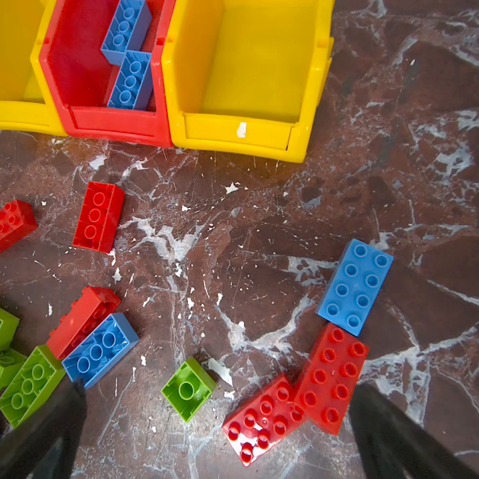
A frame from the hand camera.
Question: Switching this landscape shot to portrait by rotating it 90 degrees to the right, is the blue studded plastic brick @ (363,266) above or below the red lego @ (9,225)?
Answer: below

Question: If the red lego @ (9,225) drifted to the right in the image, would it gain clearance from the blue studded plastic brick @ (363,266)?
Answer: no

